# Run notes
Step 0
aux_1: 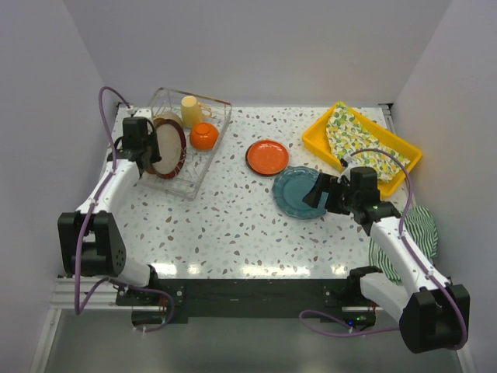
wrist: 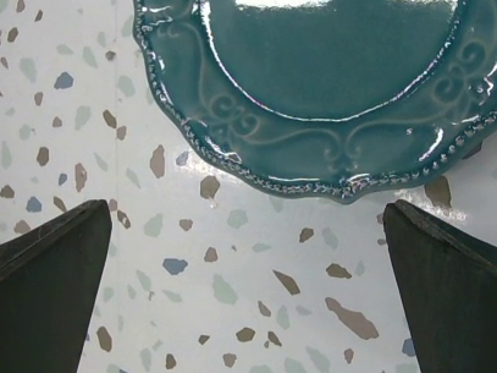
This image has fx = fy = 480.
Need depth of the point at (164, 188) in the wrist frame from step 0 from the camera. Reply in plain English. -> Around 300 millimetres.
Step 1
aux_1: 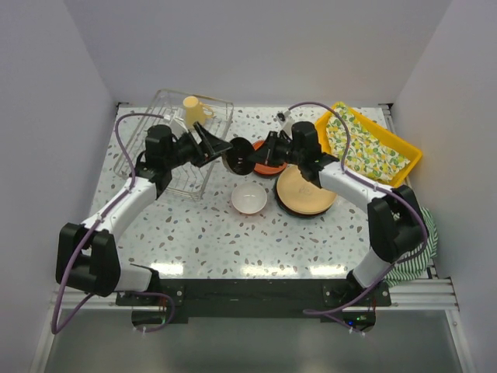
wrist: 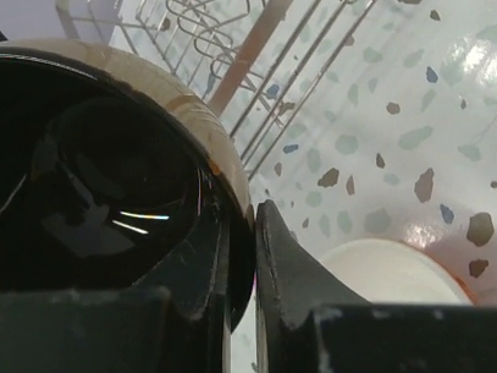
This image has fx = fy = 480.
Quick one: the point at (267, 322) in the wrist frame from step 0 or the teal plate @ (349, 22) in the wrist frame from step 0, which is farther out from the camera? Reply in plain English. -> It's the point at (267, 322) in the wrist frame from step 0.
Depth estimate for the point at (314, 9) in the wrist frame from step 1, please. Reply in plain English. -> Roughly 360 millimetres from the viewpoint.
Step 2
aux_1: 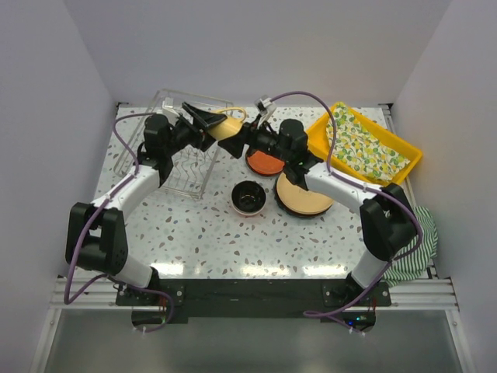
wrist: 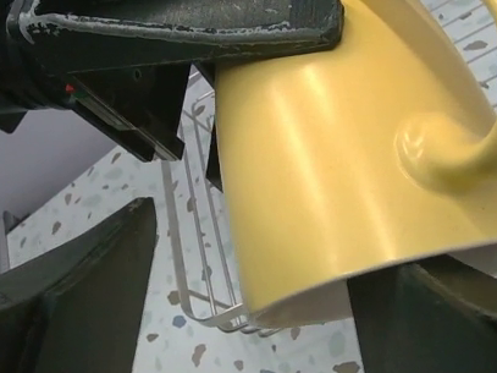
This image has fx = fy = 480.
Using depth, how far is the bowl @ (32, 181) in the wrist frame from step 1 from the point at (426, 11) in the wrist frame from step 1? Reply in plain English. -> Roughly 252 millimetres in a straight line.
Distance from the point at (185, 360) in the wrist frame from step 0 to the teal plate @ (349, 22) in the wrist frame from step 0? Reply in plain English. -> roughly 232 millimetres
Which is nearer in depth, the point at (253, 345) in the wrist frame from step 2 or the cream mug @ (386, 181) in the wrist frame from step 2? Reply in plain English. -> That's the cream mug @ (386, 181) in the wrist frame from step 2.
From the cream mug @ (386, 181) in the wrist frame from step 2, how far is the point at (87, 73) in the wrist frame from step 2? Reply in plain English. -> Straight line: 100 millimetres.
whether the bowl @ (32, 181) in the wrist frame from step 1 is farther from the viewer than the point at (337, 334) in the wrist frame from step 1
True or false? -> true
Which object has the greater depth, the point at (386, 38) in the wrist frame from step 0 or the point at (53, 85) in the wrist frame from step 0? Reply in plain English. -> It would be the point at (53, 85) in the wrist frame from step 0.
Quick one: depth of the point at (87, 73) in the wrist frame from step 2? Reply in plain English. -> Estimated at 148 millimetres.
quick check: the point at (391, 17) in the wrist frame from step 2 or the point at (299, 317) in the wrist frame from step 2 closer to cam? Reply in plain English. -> The point at (391, 17) in the wrist frame from step 2 is closer.
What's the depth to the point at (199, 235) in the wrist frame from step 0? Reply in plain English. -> Looks like 294 millimetres.
